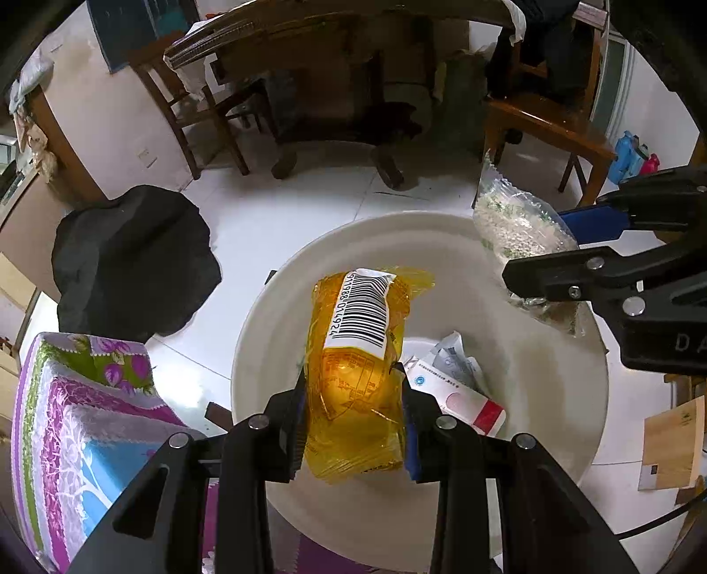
Let's figure out how wide the barcode label is. Use metres. A rough figure will do. Reply in plain English.
=> Measured across, the barcode label comes to 0.02 m.
i need the depth for the barcode label
Use metres. A rough figure will do. Reply in plain English.
=> The distance from the camera to the barcode label is 0.10 m.
